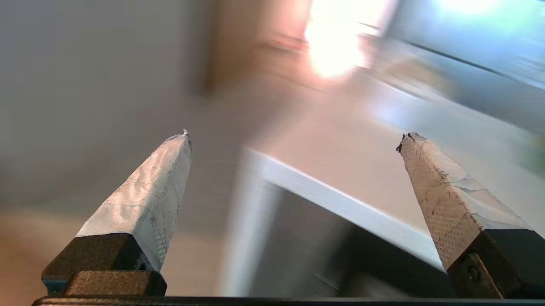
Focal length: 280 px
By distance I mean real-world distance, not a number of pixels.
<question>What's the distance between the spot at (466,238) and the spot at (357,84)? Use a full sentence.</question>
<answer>The actual distance between the spot at (466,238) and the spot at (357,84) is close to 65.7 cm.</answer>
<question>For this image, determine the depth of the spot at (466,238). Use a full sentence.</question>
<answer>The spot at (466,238) has a depth from the camera of 8.6 cm.</answer>
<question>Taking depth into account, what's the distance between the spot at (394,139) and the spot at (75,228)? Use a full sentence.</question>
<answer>The estimated distance from the spot at (75,228) to the spot at (394,139) is 126.8 cm.</answer>
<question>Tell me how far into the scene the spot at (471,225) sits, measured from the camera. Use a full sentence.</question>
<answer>The distance between the lens and the spot at (471,225) is 8.4 cm.</answer>
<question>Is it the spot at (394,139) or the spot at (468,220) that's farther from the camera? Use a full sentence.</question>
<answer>Comparing how far the spot at (394,139) and the spot at (468,220) are from the camera, the farther is the spot at (394,139).</answer>
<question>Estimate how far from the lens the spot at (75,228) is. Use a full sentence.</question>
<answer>In camera coordinates, the spot at (75,228) has a depth of 113.0 cm.</answer>
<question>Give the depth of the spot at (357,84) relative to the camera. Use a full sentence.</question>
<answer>The distance from the camera to the spot at (357,84) is 69.1 cm.</answer>
